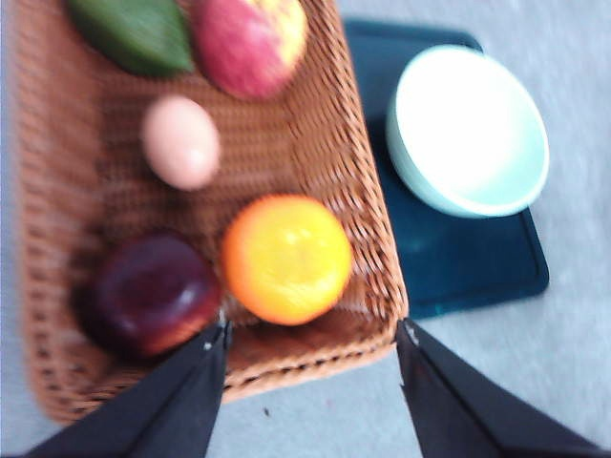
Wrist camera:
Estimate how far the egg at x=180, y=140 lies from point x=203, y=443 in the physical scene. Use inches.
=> Between point x=203, y=443 and the egg at x=180, y=140, the distance is 7.6 in.
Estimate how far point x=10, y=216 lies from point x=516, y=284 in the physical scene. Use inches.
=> Between point x=516, y=284 and point x=10, y=216, the distance is 15.0 in.
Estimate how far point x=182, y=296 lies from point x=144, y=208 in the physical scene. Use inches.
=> Between point x=144, y=208 and point x=182, y=296, the distance is 3.5 in.
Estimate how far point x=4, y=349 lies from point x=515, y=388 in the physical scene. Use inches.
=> Between point x=515, y=388 and point x=4, y=349, the distance is 14.1 in.
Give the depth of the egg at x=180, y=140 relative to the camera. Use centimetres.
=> The range from the camera to the egg at x=180, y=140 is 25.8 cm.
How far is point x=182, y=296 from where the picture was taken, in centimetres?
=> In this image, the depth of point x=182, y=296 is roughly 21.6 cm.
